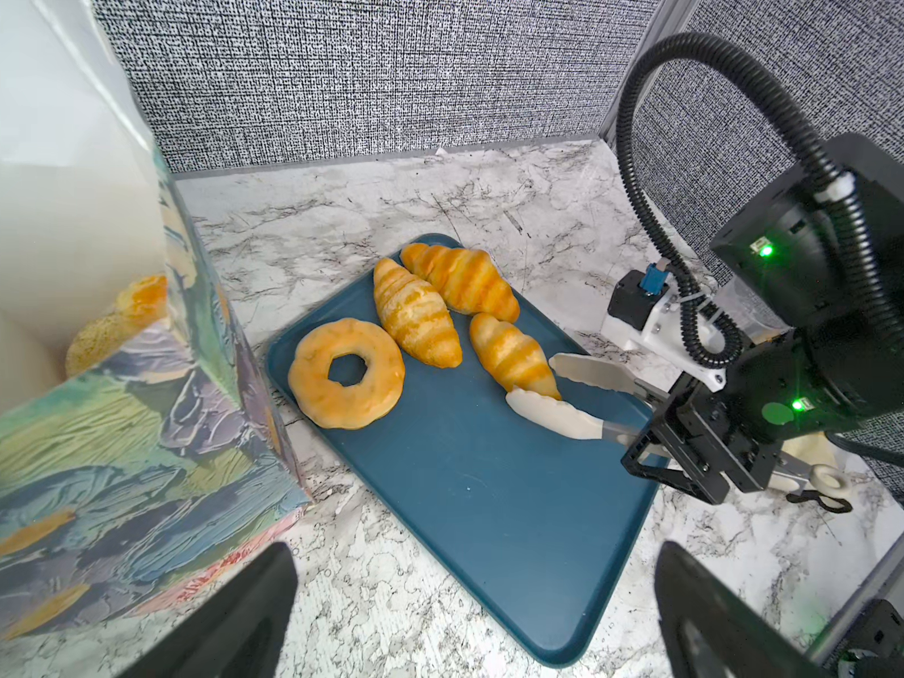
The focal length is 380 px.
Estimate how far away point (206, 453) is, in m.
0.153
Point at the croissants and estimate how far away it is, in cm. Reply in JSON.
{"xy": [417, 315], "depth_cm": 38.0}
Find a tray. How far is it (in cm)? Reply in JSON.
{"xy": [471, 498], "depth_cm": 35.2}
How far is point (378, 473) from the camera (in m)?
0.343
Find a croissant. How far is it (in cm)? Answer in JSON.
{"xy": [512, 356], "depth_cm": 39.0}
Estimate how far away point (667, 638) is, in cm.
8.5
